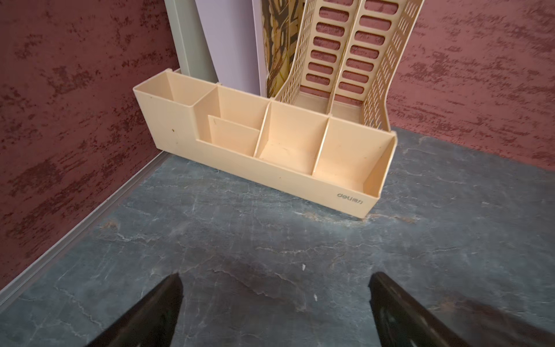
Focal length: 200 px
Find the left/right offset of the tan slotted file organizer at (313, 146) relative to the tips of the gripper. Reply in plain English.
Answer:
Looks like 5.5 centimeters to the right.
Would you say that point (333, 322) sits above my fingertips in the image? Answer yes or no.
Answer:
No.
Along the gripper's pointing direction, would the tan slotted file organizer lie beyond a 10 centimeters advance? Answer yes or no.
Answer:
Yes
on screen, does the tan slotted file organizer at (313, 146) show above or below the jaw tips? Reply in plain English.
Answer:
In the 2D image, the tan slotted file organizer at (313, 146) is above the jaw tips.
